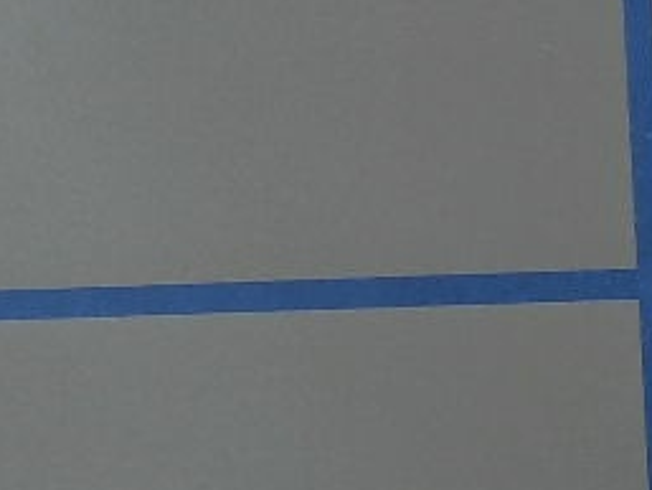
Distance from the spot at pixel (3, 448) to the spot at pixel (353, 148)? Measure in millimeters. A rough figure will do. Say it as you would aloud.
One hundred fifty-four millimetres.
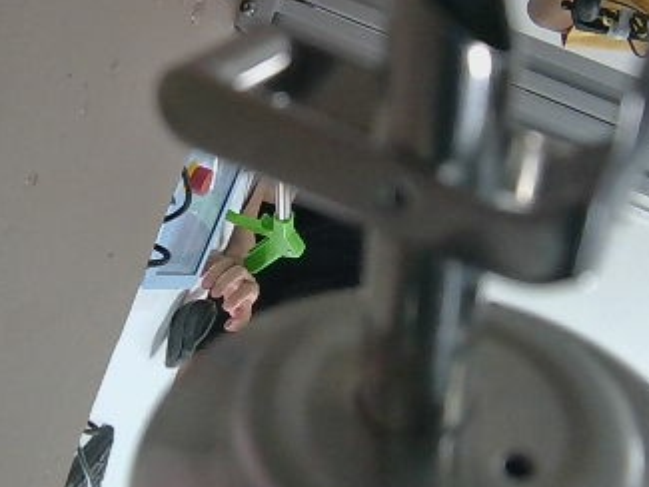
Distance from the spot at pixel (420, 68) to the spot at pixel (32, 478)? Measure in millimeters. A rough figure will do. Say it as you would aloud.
Five hundred sixty-seven millimetres.
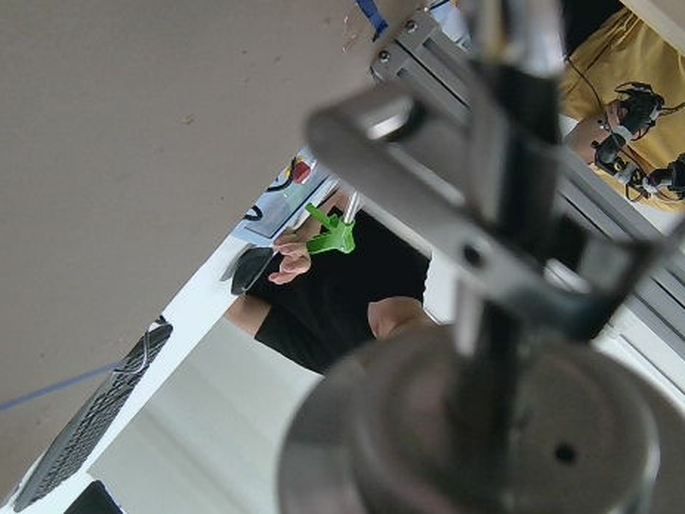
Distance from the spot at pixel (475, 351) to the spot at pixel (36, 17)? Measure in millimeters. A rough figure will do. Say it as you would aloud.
Two hundred nineteen millimetres.
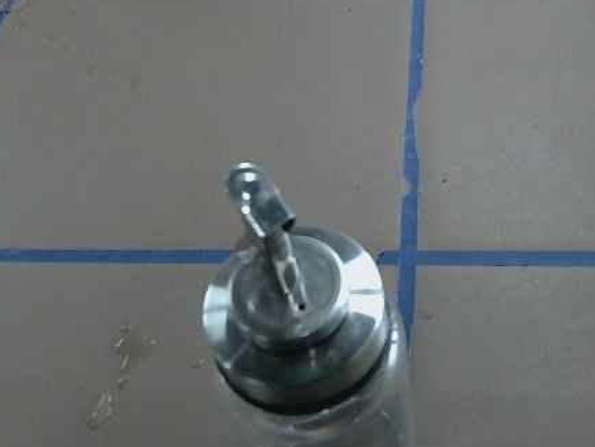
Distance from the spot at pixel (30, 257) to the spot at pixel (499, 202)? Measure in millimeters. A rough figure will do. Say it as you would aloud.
Three hundred four millimetres.
